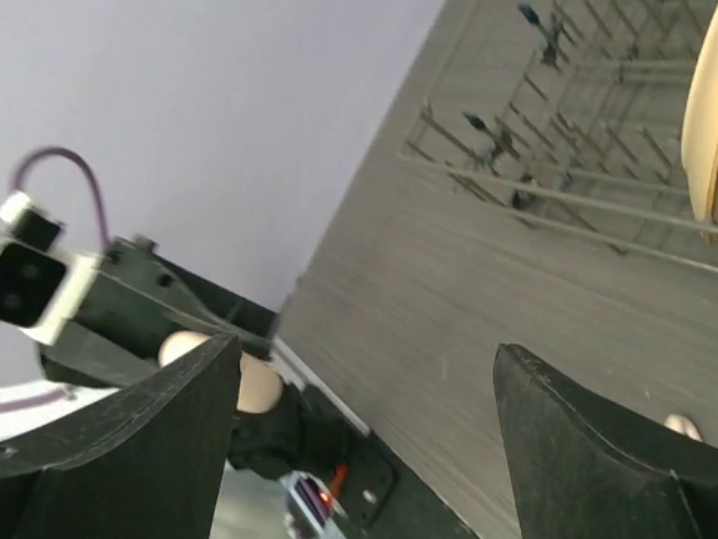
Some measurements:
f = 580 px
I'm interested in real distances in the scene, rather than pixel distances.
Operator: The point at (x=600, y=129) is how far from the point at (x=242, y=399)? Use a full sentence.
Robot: The 3D distance between the point at (x=242, y=399) and the point at (x=600, y=129) comes to 436 mm.
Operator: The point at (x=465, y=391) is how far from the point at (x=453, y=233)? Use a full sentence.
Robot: The 3D distance between the point at (x=453, y=233) and the point at (x=465, y=391) comes to 177 mm.
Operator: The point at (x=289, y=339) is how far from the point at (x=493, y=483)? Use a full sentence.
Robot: The 3D distance between the point at (x=493, y=483) and the point at (x=289, y=339) comes to 380 mm.
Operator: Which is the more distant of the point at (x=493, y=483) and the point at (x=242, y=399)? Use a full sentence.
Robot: Out of the point at (x=493, y=483) and the point at (x=242, y=399), the one further from the camera is the point at (x=493, y=483).
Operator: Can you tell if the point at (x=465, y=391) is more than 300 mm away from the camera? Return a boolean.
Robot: True
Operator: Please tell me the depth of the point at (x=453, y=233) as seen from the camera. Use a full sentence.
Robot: The range from the camera to the point at (x=453, y=233) is 626 mm.
